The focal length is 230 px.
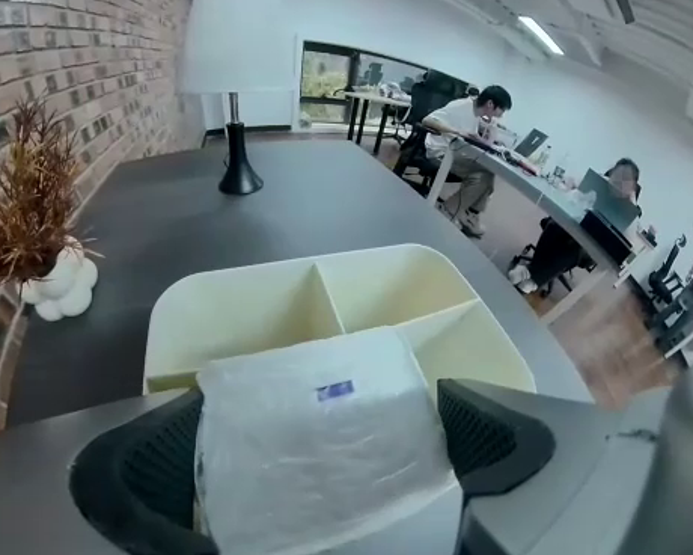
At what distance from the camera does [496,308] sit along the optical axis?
0.313m

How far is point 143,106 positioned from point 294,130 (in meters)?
2.701

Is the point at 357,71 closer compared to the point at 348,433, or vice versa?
the point at 348,433

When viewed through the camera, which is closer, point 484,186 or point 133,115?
point 133,115

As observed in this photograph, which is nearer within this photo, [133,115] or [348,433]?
[348,433]

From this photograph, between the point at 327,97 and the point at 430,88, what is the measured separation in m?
2.011

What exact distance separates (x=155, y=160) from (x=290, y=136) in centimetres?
288.9

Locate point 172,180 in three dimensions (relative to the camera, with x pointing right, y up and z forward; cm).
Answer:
(-38.9, 22.1, 39.7)

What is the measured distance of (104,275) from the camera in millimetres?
218

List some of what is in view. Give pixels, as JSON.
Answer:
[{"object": "white plastic-wrapped tissue pack", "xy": [312, 398]}, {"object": "cream divided box", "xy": [280, 305]}]

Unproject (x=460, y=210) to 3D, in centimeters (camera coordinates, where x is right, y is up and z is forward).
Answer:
(96.5, 55.2, 179.4)

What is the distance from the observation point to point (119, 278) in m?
0.222

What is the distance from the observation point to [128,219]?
296mm

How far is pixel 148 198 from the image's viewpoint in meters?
0.345

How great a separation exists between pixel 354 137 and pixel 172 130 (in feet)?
8.182

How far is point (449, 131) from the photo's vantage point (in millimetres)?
1294

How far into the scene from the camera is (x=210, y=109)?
228.9cm

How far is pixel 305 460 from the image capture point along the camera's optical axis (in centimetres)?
6.8
